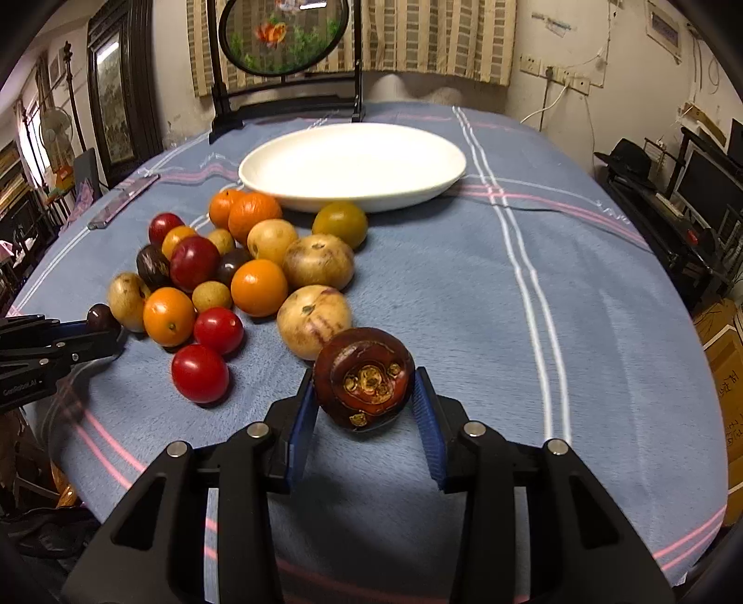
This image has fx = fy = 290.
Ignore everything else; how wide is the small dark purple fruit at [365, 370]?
0.040 metres

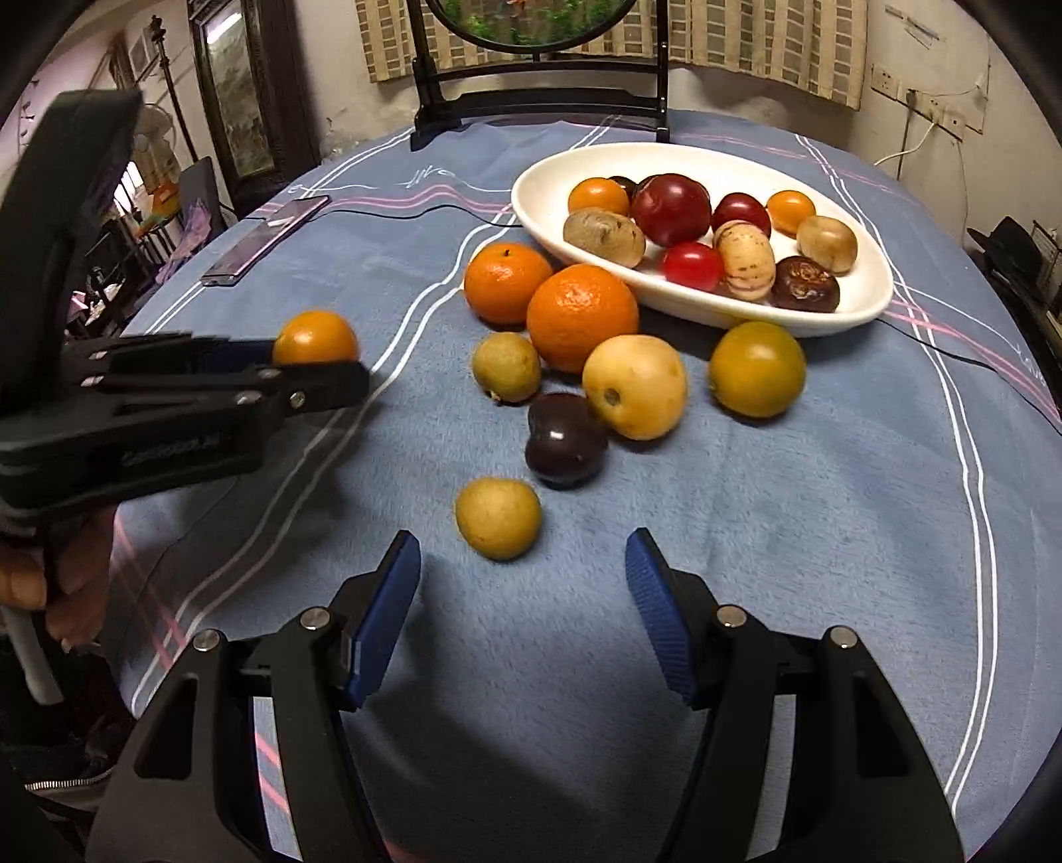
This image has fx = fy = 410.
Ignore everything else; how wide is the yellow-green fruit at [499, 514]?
0.026 metres

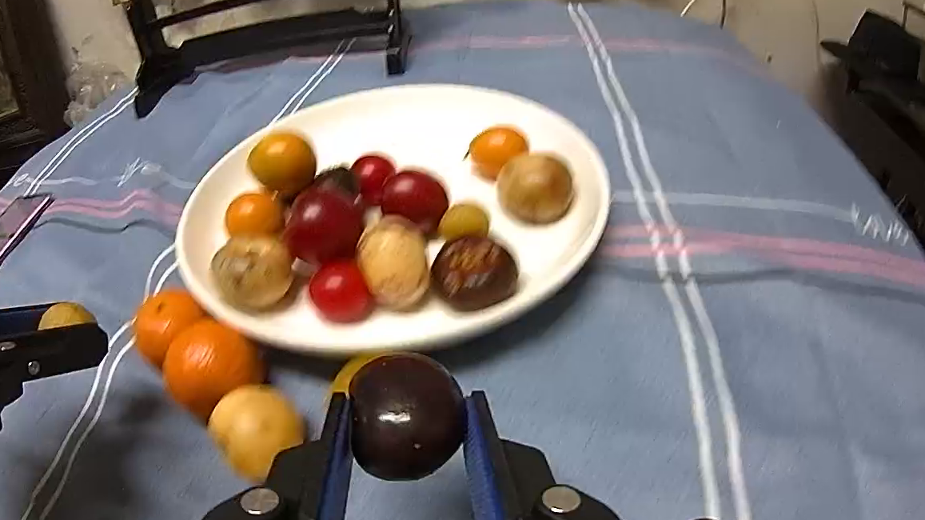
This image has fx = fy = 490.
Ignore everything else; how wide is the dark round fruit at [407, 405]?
0.025 metres

